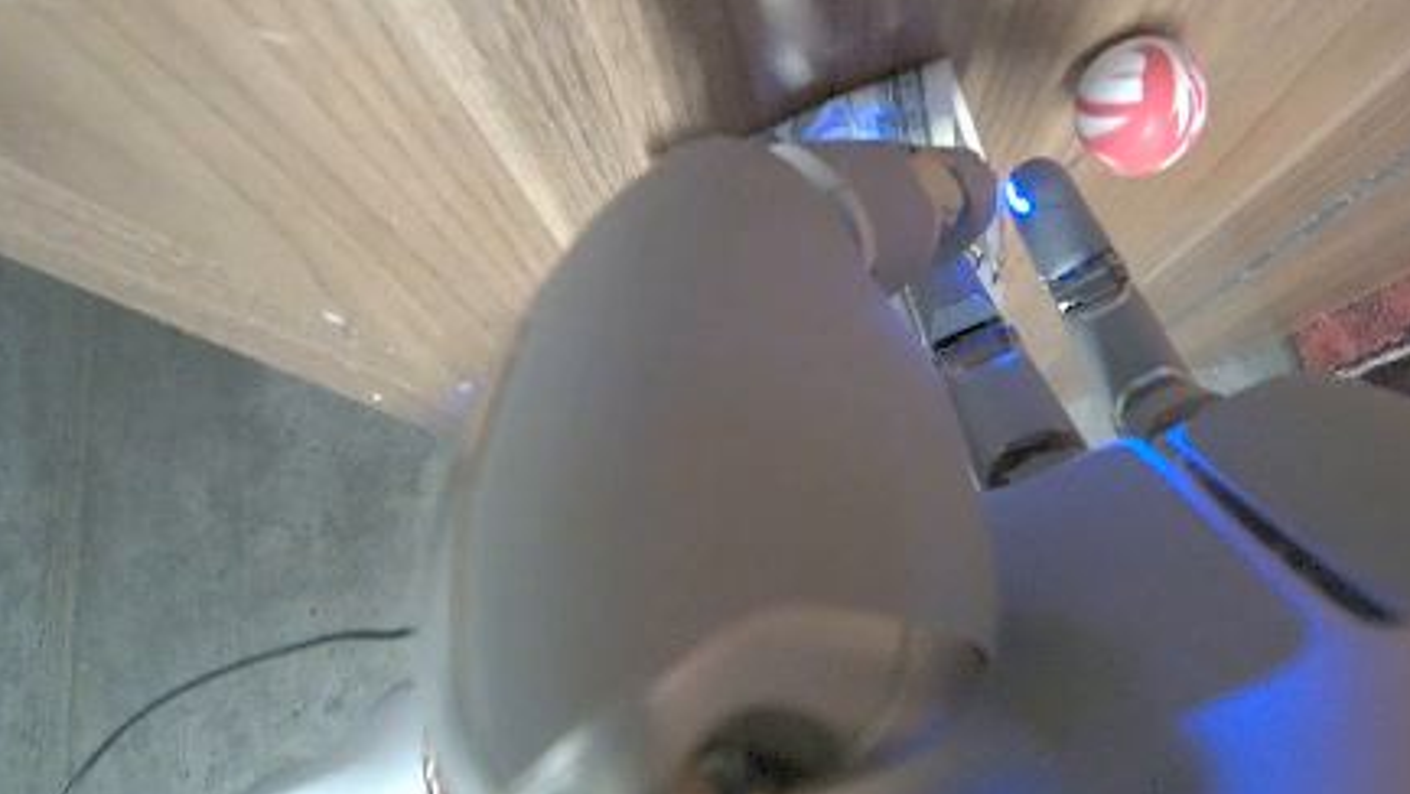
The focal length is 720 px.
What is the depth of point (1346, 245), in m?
0.48
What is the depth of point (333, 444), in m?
0.87
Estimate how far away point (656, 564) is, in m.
0.05
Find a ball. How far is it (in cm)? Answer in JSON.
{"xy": [1131, 102], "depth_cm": 18.3}
